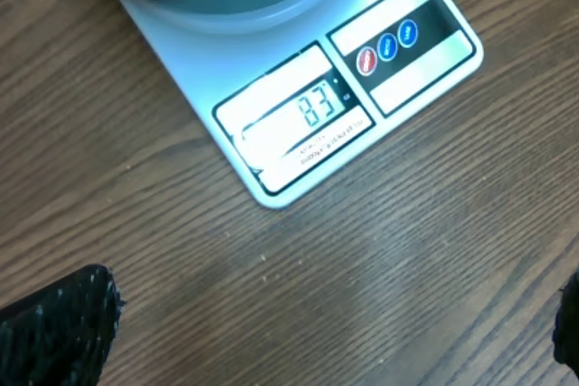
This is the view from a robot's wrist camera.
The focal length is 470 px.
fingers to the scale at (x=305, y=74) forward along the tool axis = 16.6 centimetres.
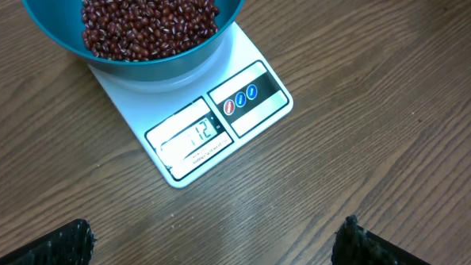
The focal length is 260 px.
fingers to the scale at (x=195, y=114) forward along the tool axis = 16.6 centimetres.
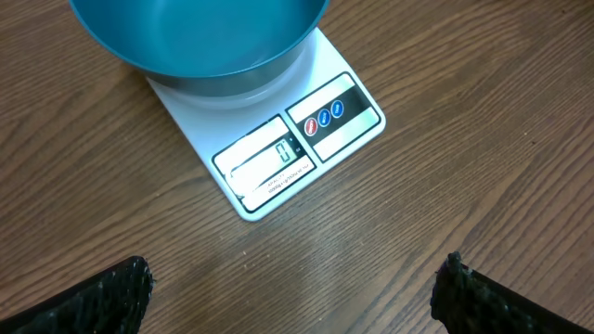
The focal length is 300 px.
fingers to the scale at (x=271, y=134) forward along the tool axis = 16.5 centimetres.
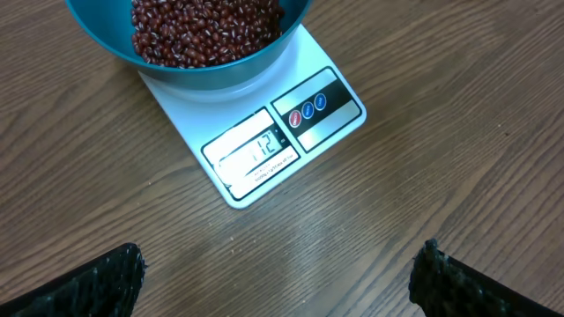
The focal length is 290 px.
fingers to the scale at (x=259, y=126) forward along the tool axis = 16.7 centimetres.
